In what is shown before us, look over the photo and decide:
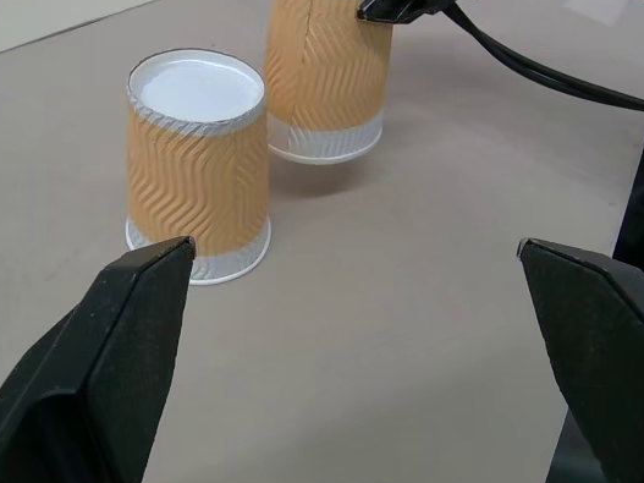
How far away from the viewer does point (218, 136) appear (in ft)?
0.570

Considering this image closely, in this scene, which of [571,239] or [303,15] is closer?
[303,15]

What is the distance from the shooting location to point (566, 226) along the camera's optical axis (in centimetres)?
29.1

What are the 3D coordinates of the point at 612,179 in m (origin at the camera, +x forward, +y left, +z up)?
(0.331, -0.199, 0.043)

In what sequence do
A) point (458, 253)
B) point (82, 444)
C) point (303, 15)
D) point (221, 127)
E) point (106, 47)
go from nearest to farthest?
point (82, 444), point (221, 127), point (303, 15), point (458, 253), point (106, 47)

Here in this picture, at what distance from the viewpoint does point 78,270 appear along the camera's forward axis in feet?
0.702

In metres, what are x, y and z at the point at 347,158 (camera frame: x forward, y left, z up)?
(0.253, -0.013, 0.044)

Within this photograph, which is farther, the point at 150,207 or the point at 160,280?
the point at 150,207

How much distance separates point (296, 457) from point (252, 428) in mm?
19

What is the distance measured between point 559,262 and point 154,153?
0.144 meters

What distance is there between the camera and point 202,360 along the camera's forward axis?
197mm

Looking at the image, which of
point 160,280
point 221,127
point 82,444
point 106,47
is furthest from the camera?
point 106,47

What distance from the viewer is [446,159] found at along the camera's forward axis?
12.29 inches

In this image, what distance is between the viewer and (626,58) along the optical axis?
47.1cm

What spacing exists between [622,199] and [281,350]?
25.3 cm

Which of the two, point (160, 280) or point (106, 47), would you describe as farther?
point (106, 47)

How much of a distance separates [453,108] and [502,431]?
23.2cm

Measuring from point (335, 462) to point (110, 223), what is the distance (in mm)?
150

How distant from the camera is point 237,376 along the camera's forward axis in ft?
0.641

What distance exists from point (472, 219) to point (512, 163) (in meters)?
0.070

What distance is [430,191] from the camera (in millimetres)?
289

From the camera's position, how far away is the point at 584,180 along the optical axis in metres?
0.324

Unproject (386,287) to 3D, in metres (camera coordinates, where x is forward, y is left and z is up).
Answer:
(0.238, -0.031, -0.022)
